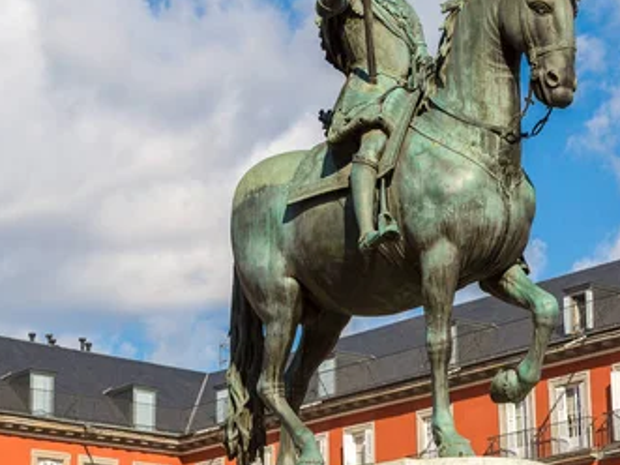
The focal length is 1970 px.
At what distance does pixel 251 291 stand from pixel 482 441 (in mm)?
49638

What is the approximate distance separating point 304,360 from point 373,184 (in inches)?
69.5

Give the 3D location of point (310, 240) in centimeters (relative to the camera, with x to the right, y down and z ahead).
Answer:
(0, 5, 1213)

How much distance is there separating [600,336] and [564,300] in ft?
12.4

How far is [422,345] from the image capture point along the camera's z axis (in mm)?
64150

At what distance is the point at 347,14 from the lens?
1259 cm

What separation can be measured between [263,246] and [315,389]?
57.2 metres

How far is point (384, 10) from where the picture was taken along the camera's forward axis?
12.5 m

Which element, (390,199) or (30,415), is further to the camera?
(30,415)

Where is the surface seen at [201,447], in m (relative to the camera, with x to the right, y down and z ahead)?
(-3.98, 7.86, 72.46)

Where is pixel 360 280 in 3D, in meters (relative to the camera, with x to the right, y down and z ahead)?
(0.31, 0.29, 11.94)

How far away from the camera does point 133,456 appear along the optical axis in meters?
71.8

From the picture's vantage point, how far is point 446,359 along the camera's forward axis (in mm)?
11612

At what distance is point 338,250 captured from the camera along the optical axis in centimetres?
1197

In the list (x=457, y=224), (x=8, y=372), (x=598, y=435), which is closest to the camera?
(x=457, y=224)

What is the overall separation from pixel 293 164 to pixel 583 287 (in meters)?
49.0

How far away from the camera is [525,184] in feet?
38.3

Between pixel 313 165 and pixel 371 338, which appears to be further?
pixel 371 338

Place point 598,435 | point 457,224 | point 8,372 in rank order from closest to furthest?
point 457,224, point 598,435, point 8,372

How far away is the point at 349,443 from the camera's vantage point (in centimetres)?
6554

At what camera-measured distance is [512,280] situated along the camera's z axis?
11.8m

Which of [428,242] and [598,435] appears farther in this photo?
[598,435]

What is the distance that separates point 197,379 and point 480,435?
64.4 ft
